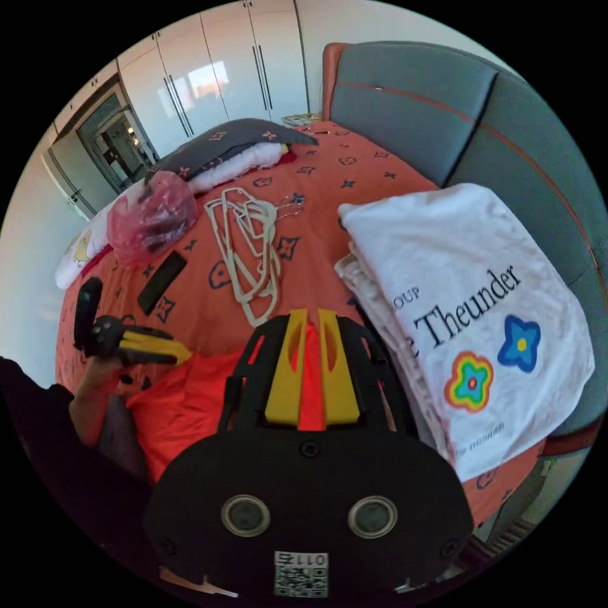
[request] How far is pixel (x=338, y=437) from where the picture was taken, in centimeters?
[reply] 4.7
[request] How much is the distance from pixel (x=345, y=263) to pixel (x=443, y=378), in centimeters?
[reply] 20.4
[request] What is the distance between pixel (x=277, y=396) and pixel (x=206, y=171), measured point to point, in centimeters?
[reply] 75.0
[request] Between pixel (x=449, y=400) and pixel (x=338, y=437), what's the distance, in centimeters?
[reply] 15.4
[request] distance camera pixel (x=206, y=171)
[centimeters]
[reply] 47.4
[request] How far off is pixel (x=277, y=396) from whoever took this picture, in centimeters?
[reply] 6.6
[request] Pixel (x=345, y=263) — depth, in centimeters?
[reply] 26.6
